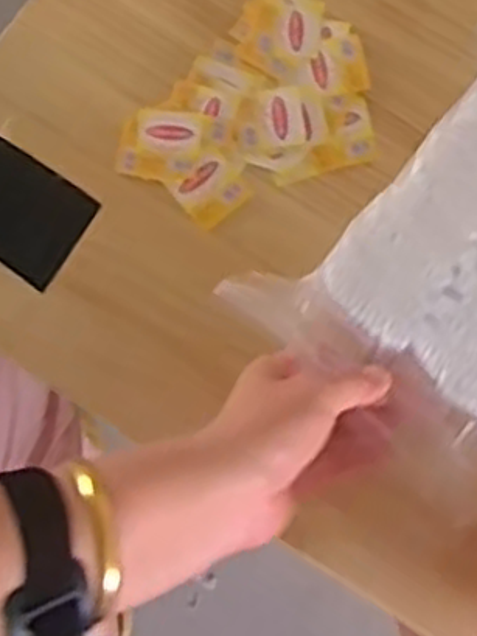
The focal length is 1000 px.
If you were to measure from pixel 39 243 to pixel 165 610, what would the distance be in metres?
0.56

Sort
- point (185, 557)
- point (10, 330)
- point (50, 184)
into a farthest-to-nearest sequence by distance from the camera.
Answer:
1. point (10, 330)
2. point (50, 184)
3. point (185, 557)

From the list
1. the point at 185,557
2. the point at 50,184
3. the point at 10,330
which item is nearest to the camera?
the point at 185,557

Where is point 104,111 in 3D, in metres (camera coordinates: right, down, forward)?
(-0.082, -0.127, 0.606)

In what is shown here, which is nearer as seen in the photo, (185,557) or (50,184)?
(185,557)

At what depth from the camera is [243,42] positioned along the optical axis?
61.3 centimetres

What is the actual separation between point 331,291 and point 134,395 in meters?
0.27

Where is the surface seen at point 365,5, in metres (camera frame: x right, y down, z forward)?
(0.082, -0.201, 0.623)

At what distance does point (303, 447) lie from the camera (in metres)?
0.48

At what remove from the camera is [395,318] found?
513 millimetres

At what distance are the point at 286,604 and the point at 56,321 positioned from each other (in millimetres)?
493

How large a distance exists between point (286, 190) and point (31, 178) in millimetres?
155

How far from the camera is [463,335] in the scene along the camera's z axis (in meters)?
0.51

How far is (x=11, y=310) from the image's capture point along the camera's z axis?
26.86 inches

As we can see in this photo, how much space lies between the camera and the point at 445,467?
20.64 inches

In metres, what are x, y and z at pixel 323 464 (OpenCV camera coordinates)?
(0.044, 0.074, 0.531)

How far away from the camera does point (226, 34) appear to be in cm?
61.4

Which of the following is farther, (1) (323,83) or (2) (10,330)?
(2) (10,330)

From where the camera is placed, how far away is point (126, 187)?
0.60 metres

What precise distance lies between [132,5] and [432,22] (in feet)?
0.64

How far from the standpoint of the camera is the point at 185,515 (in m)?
0.44

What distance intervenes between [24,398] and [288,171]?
22.5 centimetres
